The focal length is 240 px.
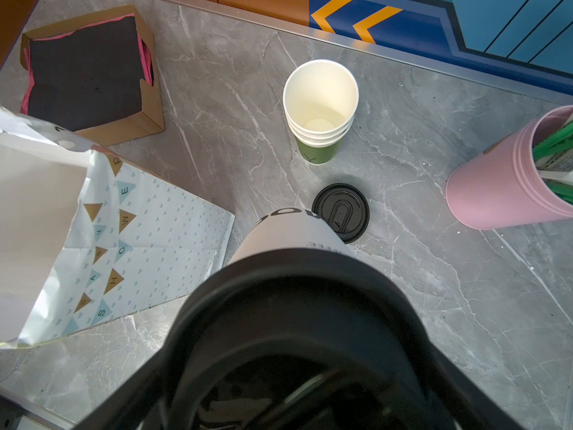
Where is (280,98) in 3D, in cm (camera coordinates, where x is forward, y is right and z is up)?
(44.0, -0.9, 20.1)

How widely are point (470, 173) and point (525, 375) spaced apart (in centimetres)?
28.5

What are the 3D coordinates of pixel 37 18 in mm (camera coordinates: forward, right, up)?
(522, -518, 383)

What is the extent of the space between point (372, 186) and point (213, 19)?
0.438m

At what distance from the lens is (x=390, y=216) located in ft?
1.271

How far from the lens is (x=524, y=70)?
399mm

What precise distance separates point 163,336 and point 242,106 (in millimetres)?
385

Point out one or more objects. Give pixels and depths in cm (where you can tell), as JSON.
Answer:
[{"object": "table", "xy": [446, 297], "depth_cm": 36.0}, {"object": "black lid", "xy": [342, 213], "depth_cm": 36.0}, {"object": "bag", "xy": [18, 208]}, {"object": "cup", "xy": [289, 230]}]

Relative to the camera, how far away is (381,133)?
1.345 ft

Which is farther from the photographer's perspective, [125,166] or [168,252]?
[168,252]

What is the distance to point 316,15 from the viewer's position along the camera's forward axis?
0.455 metres

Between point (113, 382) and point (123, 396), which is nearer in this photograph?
point (123, 396)

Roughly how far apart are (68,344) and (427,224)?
1.996ft

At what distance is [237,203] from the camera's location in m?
0.418

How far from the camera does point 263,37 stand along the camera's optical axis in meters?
0.462

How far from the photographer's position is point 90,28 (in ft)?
1.474

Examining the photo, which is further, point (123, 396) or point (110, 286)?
point (110, 286)

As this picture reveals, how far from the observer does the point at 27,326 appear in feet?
0.483
